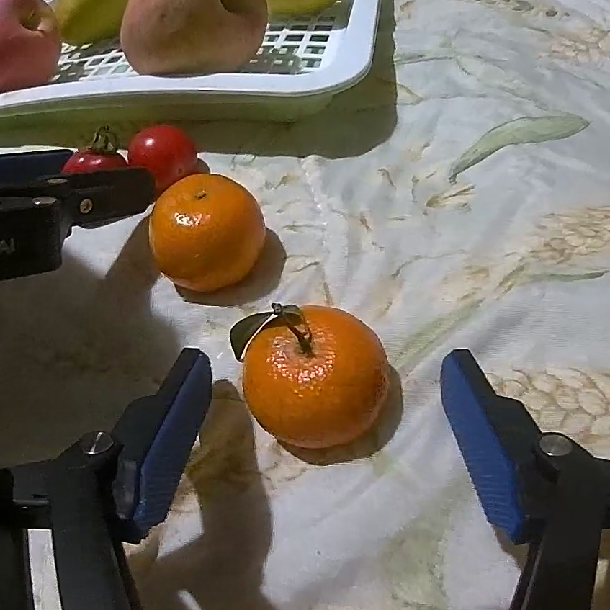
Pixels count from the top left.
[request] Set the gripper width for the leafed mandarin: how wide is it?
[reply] about 0.039 m
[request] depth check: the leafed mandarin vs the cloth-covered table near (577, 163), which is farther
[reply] the cloth-covered table
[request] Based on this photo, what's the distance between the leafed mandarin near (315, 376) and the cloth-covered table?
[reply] about 0.154 m
